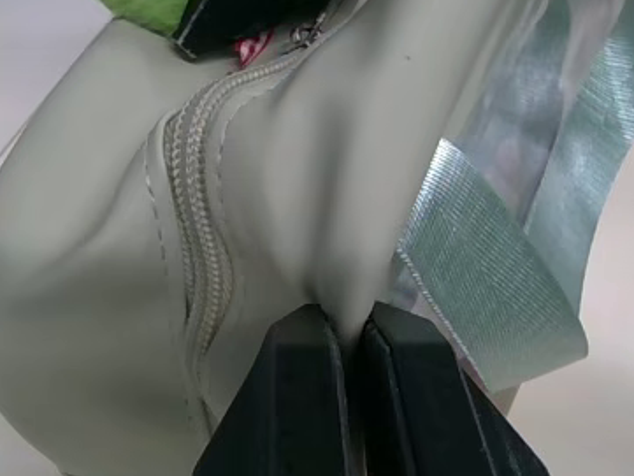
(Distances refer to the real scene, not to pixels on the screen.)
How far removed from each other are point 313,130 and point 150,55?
0.052 meters

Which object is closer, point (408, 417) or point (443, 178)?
point (408, 417)

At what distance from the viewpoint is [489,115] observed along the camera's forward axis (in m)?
0.133

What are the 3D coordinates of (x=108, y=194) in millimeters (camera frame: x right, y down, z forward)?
(-36, -7, 119)

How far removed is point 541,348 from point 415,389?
0.258 ft

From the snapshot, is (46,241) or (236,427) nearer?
(236,427)

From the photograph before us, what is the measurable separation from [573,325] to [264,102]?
0.080 meters

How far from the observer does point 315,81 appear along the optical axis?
4.17 inches

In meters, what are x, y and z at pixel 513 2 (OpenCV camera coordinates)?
(0.033, -0.039, 0.119)

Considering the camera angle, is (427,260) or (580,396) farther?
(580,396)

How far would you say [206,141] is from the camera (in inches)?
4.28

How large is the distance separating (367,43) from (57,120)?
0.062m

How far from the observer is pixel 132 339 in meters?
0.120

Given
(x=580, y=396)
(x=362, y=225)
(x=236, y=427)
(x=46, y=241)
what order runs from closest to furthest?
(x=236, y=427) < (x=362, y=225) < (x=46, y=241) < (x=580, y=396)

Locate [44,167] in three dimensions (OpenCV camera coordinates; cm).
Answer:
(-4.9, -1.3, 12.3)

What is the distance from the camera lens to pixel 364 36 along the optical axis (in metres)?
0.106

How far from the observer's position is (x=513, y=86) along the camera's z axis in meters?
0.139

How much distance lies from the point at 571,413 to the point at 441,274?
0.135 metres

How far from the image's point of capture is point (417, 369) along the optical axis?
7.4 centimetres

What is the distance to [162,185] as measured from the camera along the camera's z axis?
11.1 centimetres

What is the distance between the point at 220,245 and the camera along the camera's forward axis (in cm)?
10.8

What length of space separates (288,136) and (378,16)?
0.075 feet

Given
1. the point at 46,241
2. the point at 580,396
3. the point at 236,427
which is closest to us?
the point at 236,427
